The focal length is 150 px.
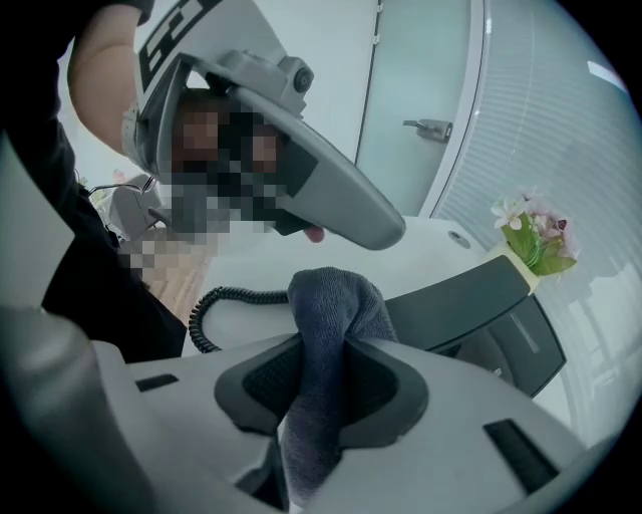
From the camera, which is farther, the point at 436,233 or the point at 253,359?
the point at 436,233

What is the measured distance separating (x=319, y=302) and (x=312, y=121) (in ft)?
4.53

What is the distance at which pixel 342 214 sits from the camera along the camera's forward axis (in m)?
0.07

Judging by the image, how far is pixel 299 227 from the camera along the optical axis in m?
0.12

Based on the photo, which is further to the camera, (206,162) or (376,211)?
(376,211)

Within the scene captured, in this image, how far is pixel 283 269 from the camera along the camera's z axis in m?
0.19

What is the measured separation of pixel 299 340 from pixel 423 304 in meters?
0.10

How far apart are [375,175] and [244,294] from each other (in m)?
1.08

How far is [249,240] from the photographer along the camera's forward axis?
0.22 metres

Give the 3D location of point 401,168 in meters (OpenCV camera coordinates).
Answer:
(0.399, -0.458, 0.649)

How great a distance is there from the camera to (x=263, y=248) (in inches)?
8.38

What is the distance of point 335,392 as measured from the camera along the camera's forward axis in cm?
8.4

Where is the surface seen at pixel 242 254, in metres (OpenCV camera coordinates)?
(-0.114, -0.006, 0.200)

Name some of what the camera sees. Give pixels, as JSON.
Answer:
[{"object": "phone", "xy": [501, 302]}]

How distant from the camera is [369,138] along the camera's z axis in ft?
3.02

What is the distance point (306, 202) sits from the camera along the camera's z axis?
0.06 meters

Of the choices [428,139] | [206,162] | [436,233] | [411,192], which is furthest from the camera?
[411,192]

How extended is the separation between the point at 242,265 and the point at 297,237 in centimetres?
9.5
